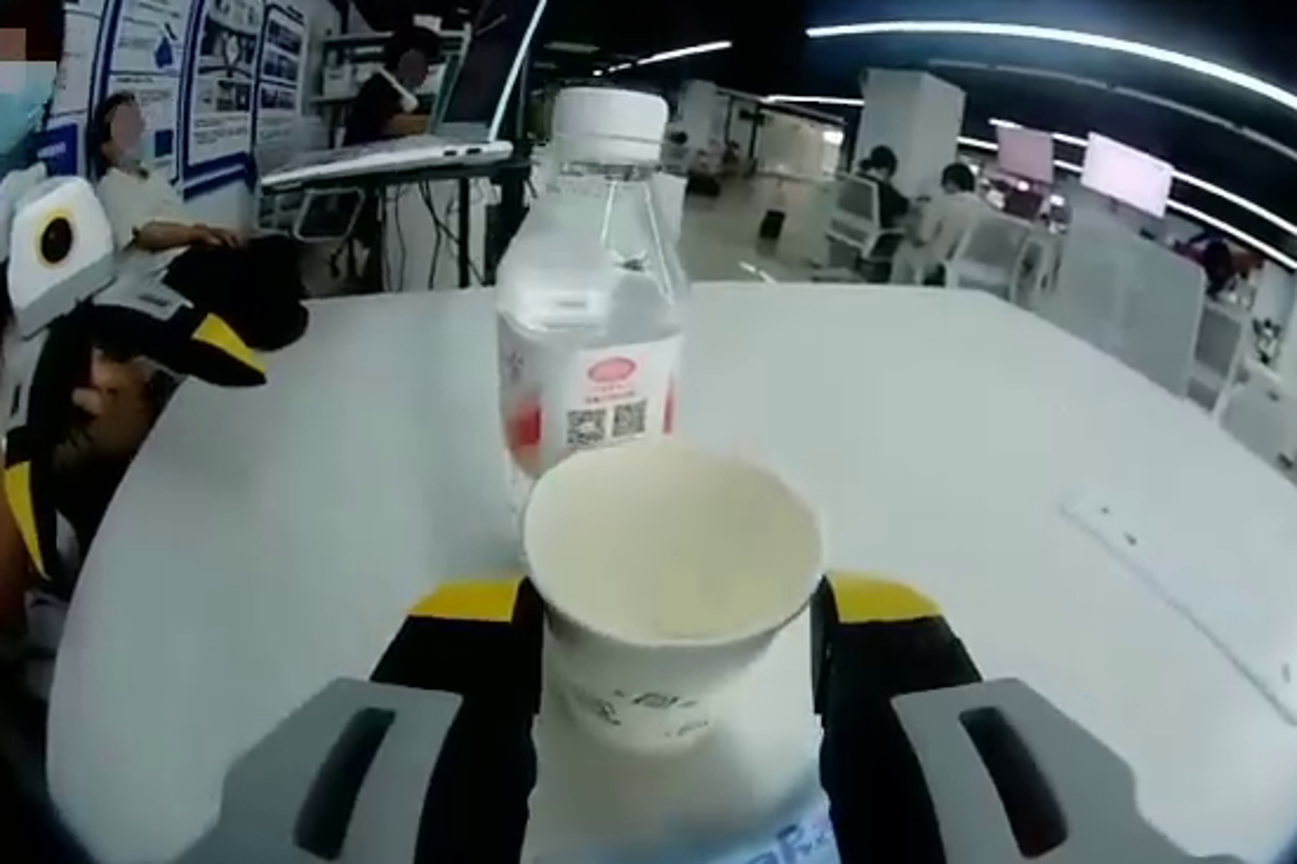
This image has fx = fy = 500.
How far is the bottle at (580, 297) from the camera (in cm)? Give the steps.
Real size ≈ 5.3 cm
Endpoints: (497, 297), (683, 297)
Size in the image = 683 − 497 = 186 px
Distance from the camera = focal length × real size / size in the image = 500 × 5.3 / 186 = 14.2 cm
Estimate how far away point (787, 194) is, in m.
4.743
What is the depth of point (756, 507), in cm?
12.1
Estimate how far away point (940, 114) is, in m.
4.084
